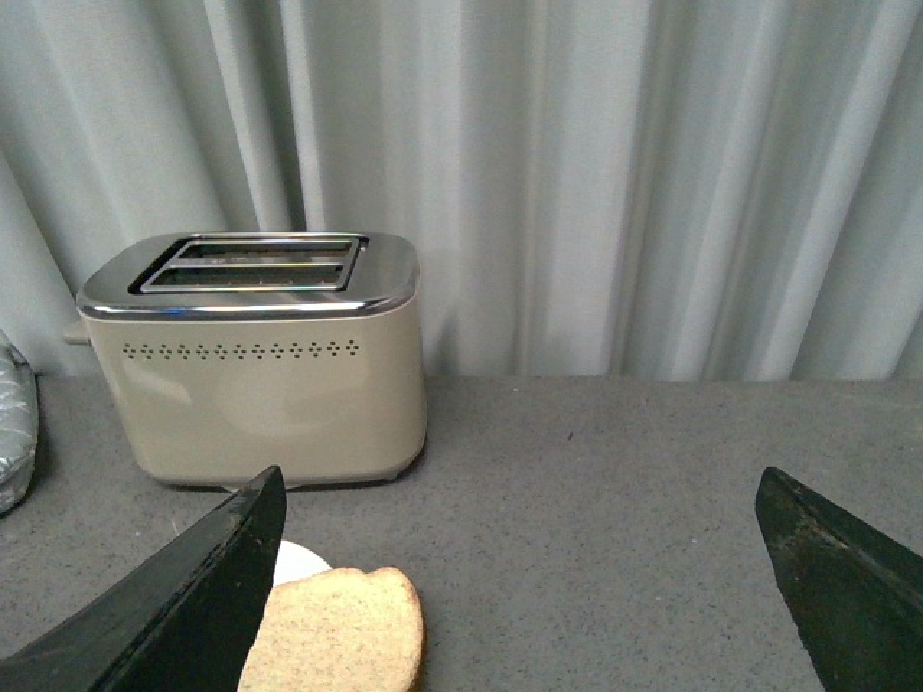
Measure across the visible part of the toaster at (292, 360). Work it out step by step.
Physical size ≈ 24.1 cm
Opposite edges: (98, 360), (421, 360)
Size in pixels = 421 - 98 = 323 px
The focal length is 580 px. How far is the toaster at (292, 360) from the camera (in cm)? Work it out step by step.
Depth = focal length · physical size / size in pixels = 580 · 24.1 / 323 = 43.3 cm
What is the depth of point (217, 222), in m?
0.581
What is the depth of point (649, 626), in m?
0.388
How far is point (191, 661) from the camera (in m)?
0.071
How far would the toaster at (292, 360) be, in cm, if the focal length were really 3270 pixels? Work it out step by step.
Depth = focal length · physical size / size in pixels = 3270 · 24.1 / 323 = 244.0 cm
